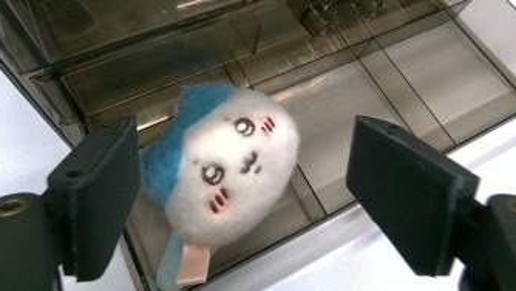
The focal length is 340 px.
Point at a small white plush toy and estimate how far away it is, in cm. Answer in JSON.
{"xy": [226, 160], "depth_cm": 11.7}
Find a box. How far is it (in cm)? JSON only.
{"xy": [387, 67], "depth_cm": 18.5}
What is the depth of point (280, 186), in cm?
12.2
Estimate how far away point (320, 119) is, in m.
0.171
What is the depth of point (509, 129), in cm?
17.7
